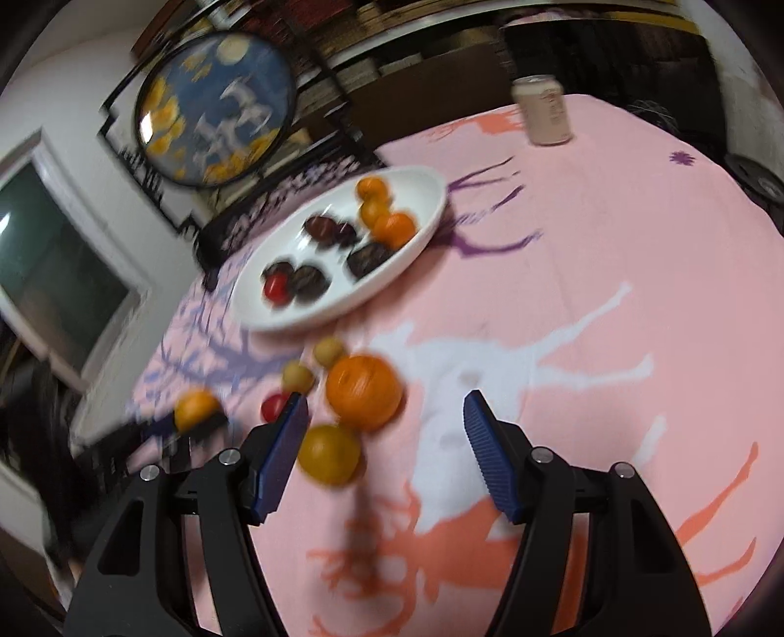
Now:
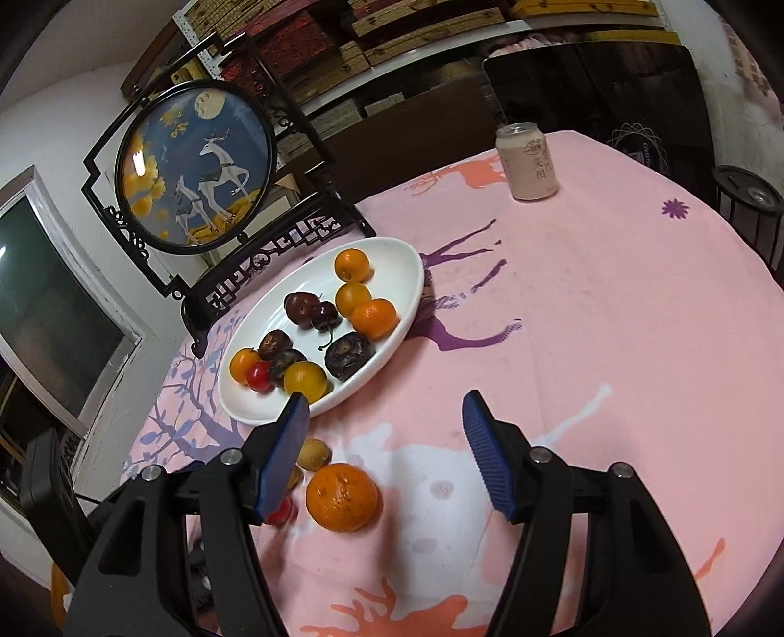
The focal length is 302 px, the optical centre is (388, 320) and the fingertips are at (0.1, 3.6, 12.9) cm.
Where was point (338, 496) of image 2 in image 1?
[360, 384]
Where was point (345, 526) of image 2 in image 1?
[367, 418]
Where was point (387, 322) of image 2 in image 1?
[409, 231]
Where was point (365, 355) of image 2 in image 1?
[386, 258]
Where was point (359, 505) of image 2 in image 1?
[383, 395]
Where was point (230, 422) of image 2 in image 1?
[241, 337]
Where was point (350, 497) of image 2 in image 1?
[373, 386]
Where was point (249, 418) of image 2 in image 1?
[264, 325]
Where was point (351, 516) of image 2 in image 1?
[373, 406]
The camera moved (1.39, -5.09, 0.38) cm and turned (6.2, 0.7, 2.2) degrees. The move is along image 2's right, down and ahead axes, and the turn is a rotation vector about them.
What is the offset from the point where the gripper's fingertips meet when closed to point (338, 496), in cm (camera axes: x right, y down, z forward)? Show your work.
In image 1: (360, 384)
Lens distortion: too large to triangulate
Depth by eye ≈ 14.9 cm
Right of the camera ≈ -2.8 cm
Down from the camera ≈ 10.0 cm
Offset = (right, down, depth) - fingertips = (-2.8, 10.0, 14.9) - (0.1, 3.6, 12.9) = (-2.9, 6.4, 2.0) cm
Between the fingers? no
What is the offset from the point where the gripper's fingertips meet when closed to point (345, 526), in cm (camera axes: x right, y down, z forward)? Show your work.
In image 1: (367, 418)
Lens distortion: too large to triangulate
Depth by eye ≈ 14.4 cm
Right of the camera ≈ -2.5 cm
Down from the camera ≈ 12.0 cm
Offset = (right, down, depth) - fingertips = (-2.5, 12.0, 14.4) - (0.1, 3.6, 12.9) = (-2.6, 8.4, 1.5) cm
Between the fingers? no
